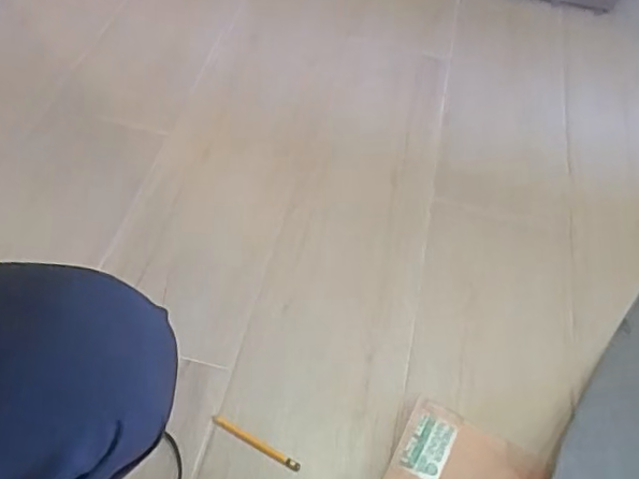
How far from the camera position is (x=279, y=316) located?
2.418ft

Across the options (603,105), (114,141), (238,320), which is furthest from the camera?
(603,105)

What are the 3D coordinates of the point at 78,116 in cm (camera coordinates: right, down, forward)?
(-37.4, -19.1, 91.9)

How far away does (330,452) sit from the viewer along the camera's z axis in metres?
0.65

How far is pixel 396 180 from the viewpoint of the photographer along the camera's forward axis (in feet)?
2.82

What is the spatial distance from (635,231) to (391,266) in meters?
0.35

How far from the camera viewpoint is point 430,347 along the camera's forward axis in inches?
28.74

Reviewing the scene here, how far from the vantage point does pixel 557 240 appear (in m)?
0.82

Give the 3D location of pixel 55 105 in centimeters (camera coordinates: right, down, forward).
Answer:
(-41.7, -21.1, 93.3)

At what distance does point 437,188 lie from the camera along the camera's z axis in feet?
2.84

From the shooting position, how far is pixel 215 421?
65.2cm

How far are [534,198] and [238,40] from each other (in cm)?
57.1

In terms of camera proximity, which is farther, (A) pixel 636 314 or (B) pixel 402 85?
(B) pixel 402 85

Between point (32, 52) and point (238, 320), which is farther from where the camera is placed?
point (32, 52)

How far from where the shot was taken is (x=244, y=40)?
1051mm

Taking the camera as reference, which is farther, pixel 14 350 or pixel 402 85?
pixel 402 85

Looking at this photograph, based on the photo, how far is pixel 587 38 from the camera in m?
1.09

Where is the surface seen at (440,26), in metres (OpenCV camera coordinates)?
(0.237, -0.417, 1.169)

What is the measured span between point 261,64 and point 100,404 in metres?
0.82

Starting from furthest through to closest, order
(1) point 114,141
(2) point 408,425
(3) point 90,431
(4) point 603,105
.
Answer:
(4) point 603,105
(1) point 114,141
(2) point 408,425
(3) point 90,431

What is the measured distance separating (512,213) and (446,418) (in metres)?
0.33

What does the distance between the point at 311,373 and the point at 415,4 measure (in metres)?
0.78

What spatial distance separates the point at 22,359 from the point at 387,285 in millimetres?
542
